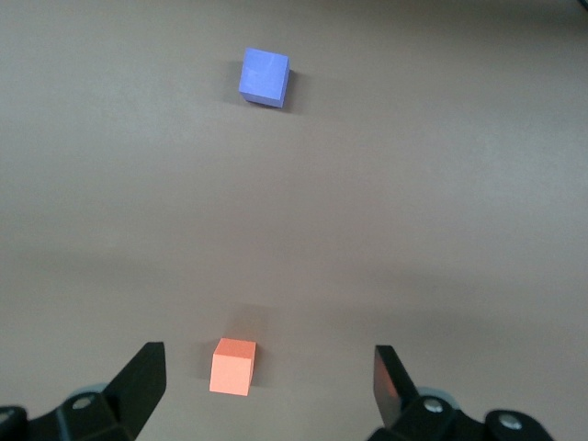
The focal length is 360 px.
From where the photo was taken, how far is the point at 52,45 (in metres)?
0.545

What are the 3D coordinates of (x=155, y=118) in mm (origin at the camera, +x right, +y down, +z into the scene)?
(-222, -164, 559)

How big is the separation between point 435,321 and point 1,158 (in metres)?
0.762

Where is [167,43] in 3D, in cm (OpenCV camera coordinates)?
(-19.8, -27.5, 54.4)

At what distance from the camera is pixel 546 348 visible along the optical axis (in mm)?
609

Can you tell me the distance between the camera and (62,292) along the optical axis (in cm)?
59.8

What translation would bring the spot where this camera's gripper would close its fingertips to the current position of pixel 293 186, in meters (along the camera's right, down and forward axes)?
(0.006, -0.117, 0.409)

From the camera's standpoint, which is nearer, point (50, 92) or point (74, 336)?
point (50, 92)

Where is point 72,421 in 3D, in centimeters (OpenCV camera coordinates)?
(-6.2, 5.5, 9.8)

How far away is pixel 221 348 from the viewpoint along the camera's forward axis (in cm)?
57.5

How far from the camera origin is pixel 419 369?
61.5 cm

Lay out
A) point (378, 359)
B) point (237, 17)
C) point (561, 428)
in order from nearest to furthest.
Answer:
point (378, 359) → point (237, 17) → point (561, 428)

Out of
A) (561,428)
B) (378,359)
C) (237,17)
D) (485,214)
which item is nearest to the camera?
(378,359)

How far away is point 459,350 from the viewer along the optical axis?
0.610 meters

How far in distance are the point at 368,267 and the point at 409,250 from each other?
7.2cm

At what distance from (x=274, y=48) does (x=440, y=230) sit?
1.285ft

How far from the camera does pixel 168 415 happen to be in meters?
0.629

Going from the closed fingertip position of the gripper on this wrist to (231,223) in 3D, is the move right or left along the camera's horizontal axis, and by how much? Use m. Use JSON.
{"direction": "left", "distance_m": 0.096}

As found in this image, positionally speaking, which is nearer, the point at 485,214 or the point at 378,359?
the point at 378,359

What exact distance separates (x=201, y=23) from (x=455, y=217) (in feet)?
1.650

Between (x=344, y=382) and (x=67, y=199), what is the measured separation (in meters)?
0.558

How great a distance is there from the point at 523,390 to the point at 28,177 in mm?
912

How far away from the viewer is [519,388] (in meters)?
0.618

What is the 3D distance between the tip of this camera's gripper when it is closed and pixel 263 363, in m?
0.489

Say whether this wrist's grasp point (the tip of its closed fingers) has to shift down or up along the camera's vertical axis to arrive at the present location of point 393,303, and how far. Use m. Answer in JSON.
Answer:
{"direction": "down", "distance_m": 0.078}

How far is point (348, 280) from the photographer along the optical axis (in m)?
0.594

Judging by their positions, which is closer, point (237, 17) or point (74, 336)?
point (237, 17)
